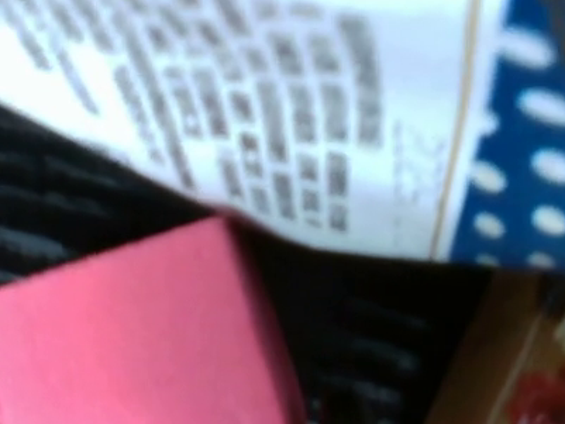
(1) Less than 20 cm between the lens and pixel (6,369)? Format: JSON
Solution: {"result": true}
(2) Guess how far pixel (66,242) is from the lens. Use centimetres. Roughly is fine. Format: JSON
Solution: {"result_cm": 15}
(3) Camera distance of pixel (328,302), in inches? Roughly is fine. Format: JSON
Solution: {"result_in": 6}
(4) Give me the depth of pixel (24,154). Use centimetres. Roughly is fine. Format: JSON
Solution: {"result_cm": 15}
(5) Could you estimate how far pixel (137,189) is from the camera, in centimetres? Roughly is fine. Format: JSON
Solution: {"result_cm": 15}
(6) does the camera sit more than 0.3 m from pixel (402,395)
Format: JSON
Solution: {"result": false}
